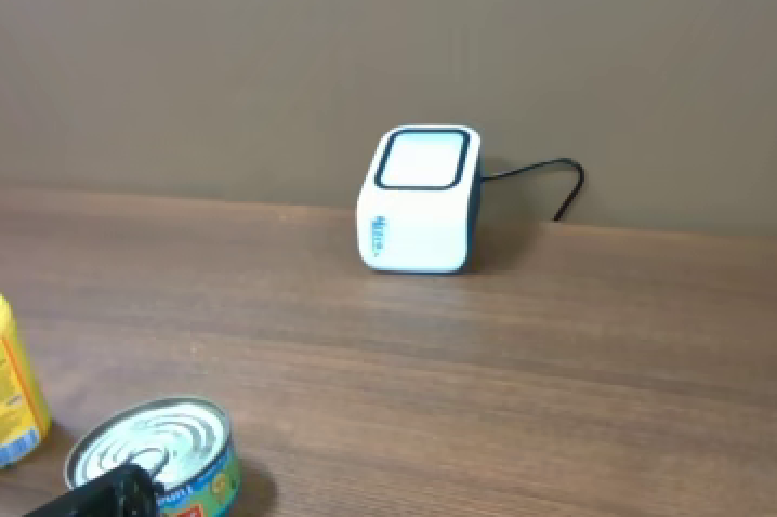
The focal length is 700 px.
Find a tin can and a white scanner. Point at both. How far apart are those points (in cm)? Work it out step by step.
Tin can: at (167, 435), depth: about 34.6 cm
White scanner: at (418, 200), depth: about 54.7 cm
Difference in the image plane: about 16.5 cm
Depth difference = 54.7 - 34.6 = 20.1 cm
Straight-line distance = sqrt(difference in the image plane^2 + depth difference^2) = sqrt(16.5^2 + 20.1^2) = 26.0 cm
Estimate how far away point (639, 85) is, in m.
0.590
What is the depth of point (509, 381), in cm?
42.8
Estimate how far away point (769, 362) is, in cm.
43.5
